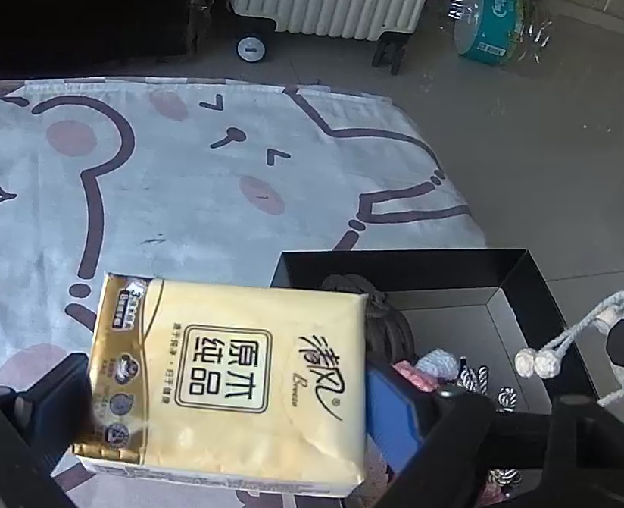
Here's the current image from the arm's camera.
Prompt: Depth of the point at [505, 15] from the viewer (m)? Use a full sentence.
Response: The z-distance from the camera to the point at [505, 15] is 1.045 m.

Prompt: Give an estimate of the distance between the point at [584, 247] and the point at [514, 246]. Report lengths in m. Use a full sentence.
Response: The distance separating the point at [584, 247] and the point at [514, 246] is roughly 0.153 m.

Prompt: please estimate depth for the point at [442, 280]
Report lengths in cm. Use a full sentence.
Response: The z-distance from the camera to the point at [442, 280] is 41.1 cm.

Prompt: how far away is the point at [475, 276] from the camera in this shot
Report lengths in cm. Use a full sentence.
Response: In camera coordinates, the point at [475, 276] has a depth of 42.0 cm.

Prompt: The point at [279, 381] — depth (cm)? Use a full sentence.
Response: The camera is separated from the point at [279, 381] by 12.7 cm.

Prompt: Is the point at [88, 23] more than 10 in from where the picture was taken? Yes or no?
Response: Yes.

